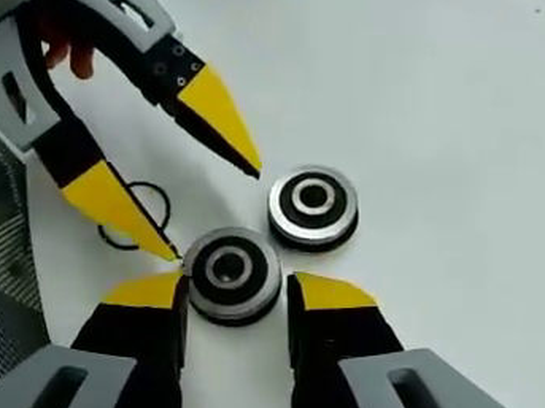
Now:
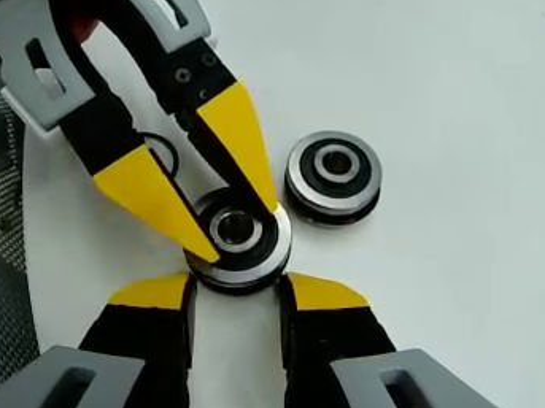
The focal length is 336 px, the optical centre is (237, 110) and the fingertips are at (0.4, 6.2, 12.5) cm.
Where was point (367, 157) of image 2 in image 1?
[342, 187]
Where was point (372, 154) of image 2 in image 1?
[347, 183]
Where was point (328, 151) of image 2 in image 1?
[304, 186]
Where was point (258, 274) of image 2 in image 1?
[253, 305]
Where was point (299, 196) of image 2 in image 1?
[282, 231]
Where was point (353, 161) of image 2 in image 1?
[329, 192]
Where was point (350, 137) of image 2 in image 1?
[325, 169]
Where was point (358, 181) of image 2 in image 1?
[335, 211]
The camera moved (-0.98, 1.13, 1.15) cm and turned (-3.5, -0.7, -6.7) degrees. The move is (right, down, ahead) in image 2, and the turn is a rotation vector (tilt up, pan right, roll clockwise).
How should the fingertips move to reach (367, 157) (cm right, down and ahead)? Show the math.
In image 1: (342, 187)
Lens distortion: too large to triangulate
Depth by eye ≈ 13.9 cm
Right of the camera ≈ 5.7 cm
Down from the camera ≈ 2.1 cm
Offset = (right, down, depth) − fingertips = (5.7, 2.1, 13.9) − (0.4, 6.2, 12.5) = (5.3, -4.1, 1.4) cm
If I closed now, would that point be between the fingertips? no
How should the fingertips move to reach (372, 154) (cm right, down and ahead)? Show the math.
In image 1: (347, 183)
Lens distortion: small
Corrected for the turn = (347, 183) rotated by (3.5, 0.7, 6.7) degrees = (342, 174)
Shift in x = 342 − 372 = -30 px
Pixels from centre = 342 − 237 = 105 px
Depth = (focal length × move right − pixels from centre × move ahead) / shift = (336 × (-0.98) − 105 × 1.15) / (-30) = (-329.28 − 120.75) / (-30) = -450.03 / (-30) = 15.0 cm
Right of the camera ≈ 6.4 cm
Down from the camera ≈ 2.1 cm
Offset = (right, down, depth) − fingertips = (6.4, 2.1, 15.0) − (0.4, 6.2, 12.5) = (6.0, -4.1, 2.5) cm
If I closed now, would that point be between the fingertips? no
